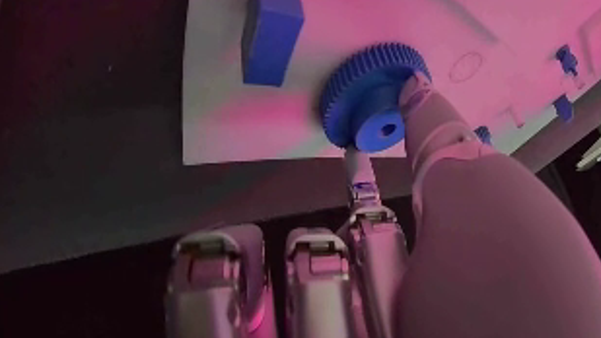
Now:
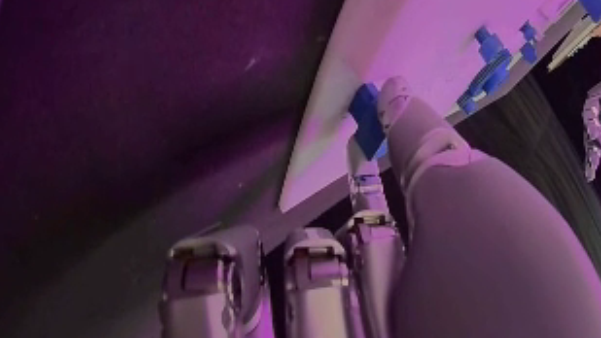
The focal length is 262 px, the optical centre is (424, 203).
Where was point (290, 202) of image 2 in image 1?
[201, 157]
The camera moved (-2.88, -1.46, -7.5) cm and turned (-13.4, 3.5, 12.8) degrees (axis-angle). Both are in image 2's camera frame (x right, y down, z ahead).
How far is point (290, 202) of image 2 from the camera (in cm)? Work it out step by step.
Match in image 1: (201, 157)
Lens distortion: too large to triangulate
Depth by eye ≈ 16.5 cm
